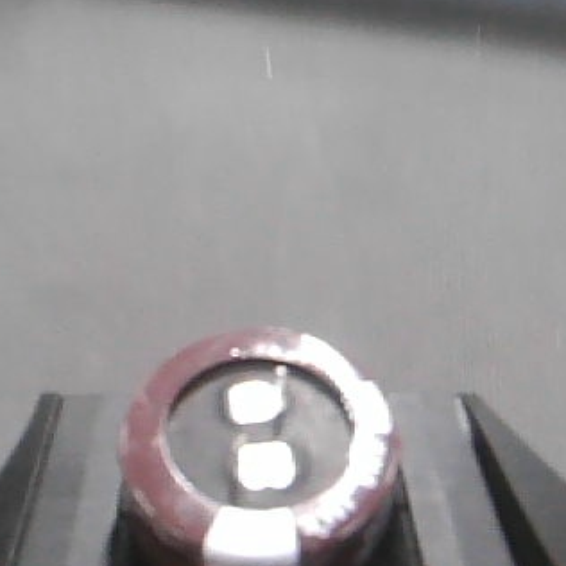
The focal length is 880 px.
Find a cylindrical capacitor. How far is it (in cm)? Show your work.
Position in the image: (255, 445)
Edges: (124, 503), (393, 503)
Span in pixels = 393 − 124 = 269 px
Actual span ≈ 2.7 cm
Distance from the camera = focal length × actual span / span in pixels = 880 × 2.7 / 269 = 8.8 cm
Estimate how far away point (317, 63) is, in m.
0.831
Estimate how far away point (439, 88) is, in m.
0.809
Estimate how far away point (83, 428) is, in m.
0.099
